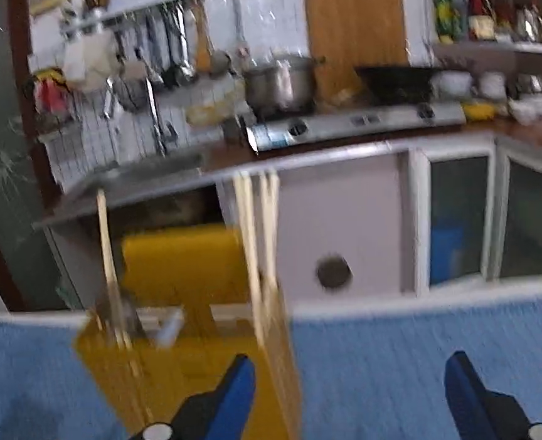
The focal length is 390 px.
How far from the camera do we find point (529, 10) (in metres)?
1.108

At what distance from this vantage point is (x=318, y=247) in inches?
49.23

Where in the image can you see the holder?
(194,385)

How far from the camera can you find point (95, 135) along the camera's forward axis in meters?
1.534

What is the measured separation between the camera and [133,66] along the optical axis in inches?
49.21

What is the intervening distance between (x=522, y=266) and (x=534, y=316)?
3.076 ft

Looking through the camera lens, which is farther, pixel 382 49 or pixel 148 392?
pixel 382 49

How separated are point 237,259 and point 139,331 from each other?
0.374ft

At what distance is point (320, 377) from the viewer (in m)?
0.340

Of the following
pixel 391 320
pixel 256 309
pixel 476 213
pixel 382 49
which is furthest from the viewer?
pixel 382 49

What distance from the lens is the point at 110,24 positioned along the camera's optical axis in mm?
1315

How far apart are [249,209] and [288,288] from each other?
1.055 m

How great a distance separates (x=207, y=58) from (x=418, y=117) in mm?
816

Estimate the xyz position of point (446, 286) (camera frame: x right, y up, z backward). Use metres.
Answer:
(0.650, -0.246, -1.319)

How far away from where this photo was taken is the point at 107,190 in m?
1.169

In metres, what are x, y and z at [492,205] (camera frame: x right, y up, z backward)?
(0.761, 0.063, -1.182)

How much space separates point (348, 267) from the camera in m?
1.297

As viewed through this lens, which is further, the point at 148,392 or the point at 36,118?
the point at 36,118
